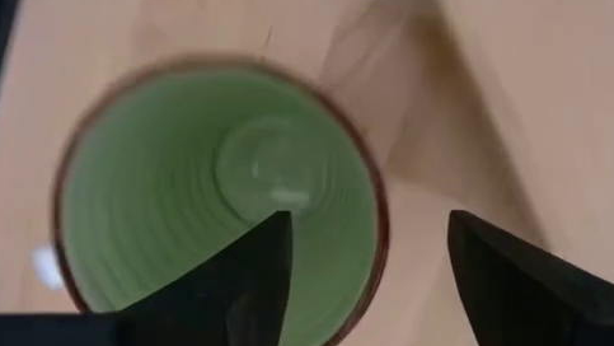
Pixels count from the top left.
What's the as-the-crow-flies distance from point x=586, y=325 to point x=458, y=106 (inches)? Just the number. Answer: 6.0
is point x=586, y=325 further away than 1.5 inches from cam
Yes or no? Answer: yes
How much distance separates the camera from point x=20, y=73 (inches)? Just the number. Answer: 8.0
When you look at this photo, can you tell me which of the two, point x=458, y=106 or point x=472, y=15, is positioned farther away from the camera that took it? Answer: point x=458, y=106
Distance of point x=20, y=219 from the lens (inches)? Just the number. Answer: 8.4
